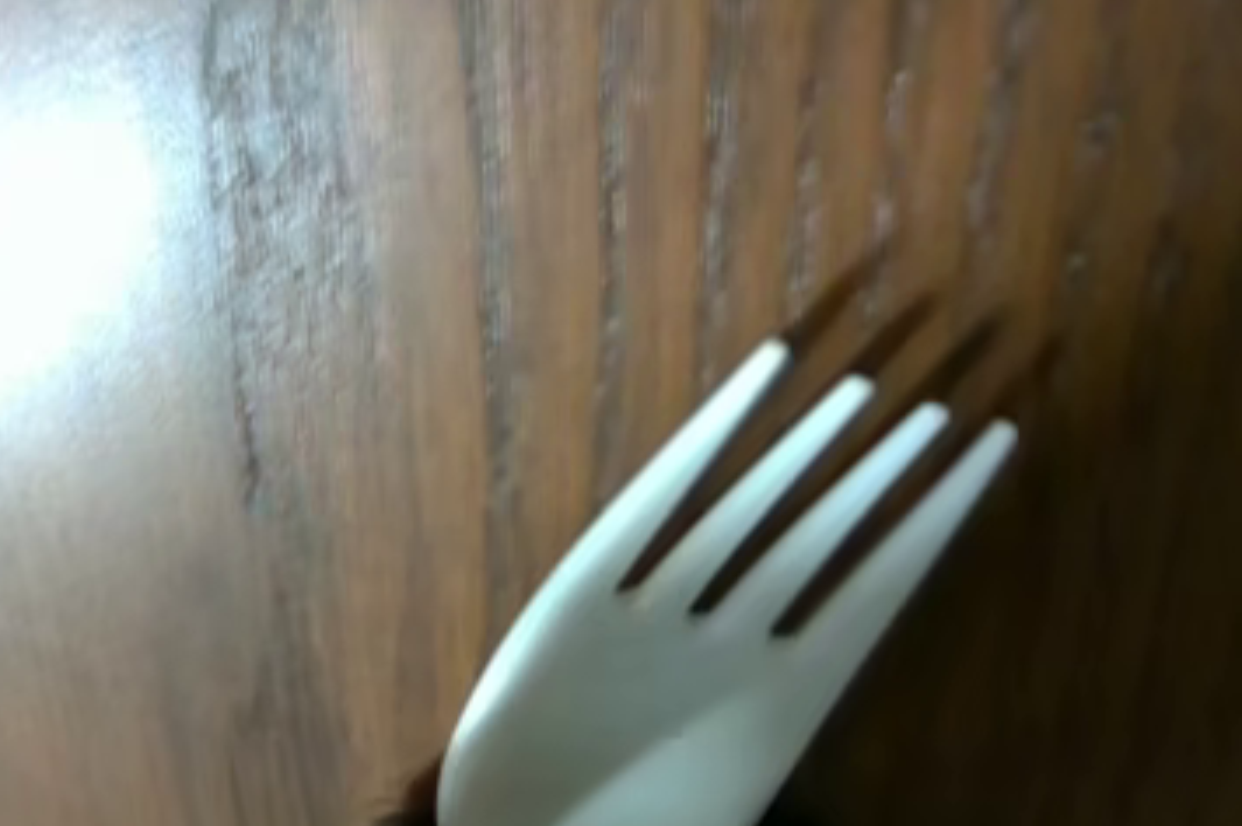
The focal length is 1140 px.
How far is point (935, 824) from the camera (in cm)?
9.4
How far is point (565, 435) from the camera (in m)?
0.083
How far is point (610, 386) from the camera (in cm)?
8.1
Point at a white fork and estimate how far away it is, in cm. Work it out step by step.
Position in the image: (645, 715)
Edges: (518, 624), (772, 798)
Span in pixels = sqrt((772 - 518)^2 + (798 - 624)^2) = 308 px
Real span: about 2.3 cm
Distance = focal length * real span / span in pixels = 1140 * 2.3 / 308 = 8.5 cm
